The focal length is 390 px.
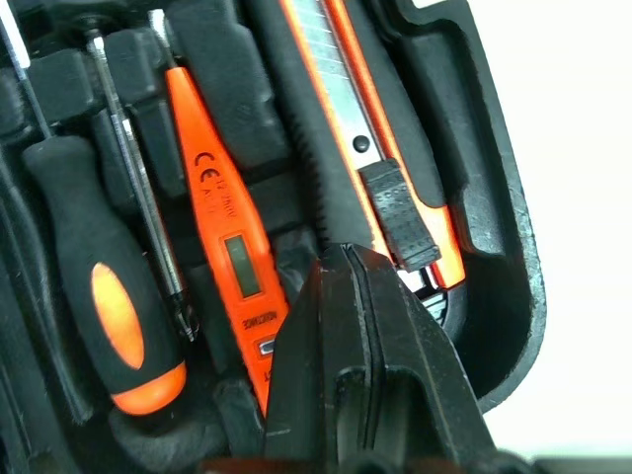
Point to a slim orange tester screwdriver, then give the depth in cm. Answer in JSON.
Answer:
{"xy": [223, 217], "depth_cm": 10.2}

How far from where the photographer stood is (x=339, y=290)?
0.236 feet

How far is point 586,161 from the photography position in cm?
11.9

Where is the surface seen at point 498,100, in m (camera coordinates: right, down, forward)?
(0.047, -0.035, 0.098)

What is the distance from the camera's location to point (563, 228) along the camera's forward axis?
0.120m

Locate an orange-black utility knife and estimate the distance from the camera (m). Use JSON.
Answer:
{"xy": [370, 127], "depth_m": 0.105}

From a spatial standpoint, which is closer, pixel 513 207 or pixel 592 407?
pixel 513 207

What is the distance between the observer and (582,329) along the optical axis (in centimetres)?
12.0

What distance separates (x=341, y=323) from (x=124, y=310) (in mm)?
69

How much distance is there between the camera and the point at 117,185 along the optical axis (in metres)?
0.109

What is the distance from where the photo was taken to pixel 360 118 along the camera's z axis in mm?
105

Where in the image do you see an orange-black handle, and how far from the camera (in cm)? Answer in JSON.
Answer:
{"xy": [109, 296], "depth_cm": 10.4}

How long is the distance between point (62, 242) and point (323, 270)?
0.073 m

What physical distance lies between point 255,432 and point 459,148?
0.311 feet

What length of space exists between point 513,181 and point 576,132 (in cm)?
4.1

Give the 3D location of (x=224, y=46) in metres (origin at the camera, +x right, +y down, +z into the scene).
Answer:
(-0.025, -0.053, 0.107)

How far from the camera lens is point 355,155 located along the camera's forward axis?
10.4 centimetres

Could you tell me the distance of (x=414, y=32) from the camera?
103 millimetres
